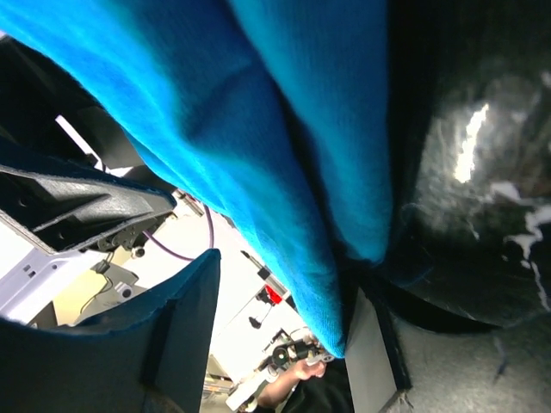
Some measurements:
1. Does the spot at (109, 266) sit beyond the 70 centimetres mark from the camera?
yes
2. Does the spot at (498, 144) sit beyond the 2 centimetres mark from the camera?
yes
3. Does the spot at (20, 18) sit beyond the 16 centimetres mark from the camera?
no
4. Does the spot at (170, 324) sit beyond the 4 centimetres mark from the camera?
yes
5. Does the spot at (271, 62) sit beyond the 2 centimetres mark from the camera?
yes
6. Does the spot at (13, 145) sit beyond the 8 centimetres mark from the camera?
yes
7. Let me know the depth of the spot at (248, 169). Report lengths in centimetres. Round it. Say it as you would aloud.
six centimetres
8. How far would I have to move to get from the spot at (248, 169) to the spot at (20, 18) in a straight line? Report lengths in centimetres. Round it. Say it as you would aloud.
six centimetres
